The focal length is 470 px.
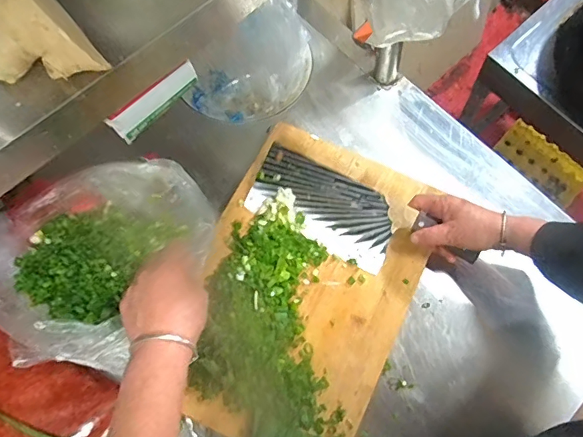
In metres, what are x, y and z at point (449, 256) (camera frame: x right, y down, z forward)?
(0.205, 0.050, 0.577)

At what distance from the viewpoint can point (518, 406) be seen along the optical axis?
0.559 m

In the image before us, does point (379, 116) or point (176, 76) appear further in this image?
point (379, 116)

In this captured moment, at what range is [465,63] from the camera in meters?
1.544

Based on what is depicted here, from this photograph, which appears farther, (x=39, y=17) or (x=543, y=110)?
(x=543, y=110)

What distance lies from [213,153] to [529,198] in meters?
0.490

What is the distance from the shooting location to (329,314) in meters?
0.593

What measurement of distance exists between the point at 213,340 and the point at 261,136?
12.96 inches

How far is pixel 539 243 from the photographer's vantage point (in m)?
0.482

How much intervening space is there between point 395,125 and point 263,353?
0.428m

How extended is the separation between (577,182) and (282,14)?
1.194 metres

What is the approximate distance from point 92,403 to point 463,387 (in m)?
0.455

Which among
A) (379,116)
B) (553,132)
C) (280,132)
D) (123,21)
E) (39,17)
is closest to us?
(39,17)

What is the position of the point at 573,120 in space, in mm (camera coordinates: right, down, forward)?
(526, -183, 804)

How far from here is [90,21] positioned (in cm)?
40.0

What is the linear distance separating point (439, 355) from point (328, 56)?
50.6 centimetres

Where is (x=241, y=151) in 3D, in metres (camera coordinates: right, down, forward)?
(-0.075, -0.106, 0.759)

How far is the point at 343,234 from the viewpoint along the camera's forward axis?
617 mm

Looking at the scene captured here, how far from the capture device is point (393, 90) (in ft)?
2.390

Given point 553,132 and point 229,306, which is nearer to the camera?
point 229,306

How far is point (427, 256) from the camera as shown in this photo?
0.595 meters

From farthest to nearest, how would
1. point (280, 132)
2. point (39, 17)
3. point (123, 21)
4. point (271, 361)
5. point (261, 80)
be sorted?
point (280, 132)
point (261, 80)
point (271, 361)
point (123, 21)
point (39, 17)

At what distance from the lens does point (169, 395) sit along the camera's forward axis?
418 millimetres
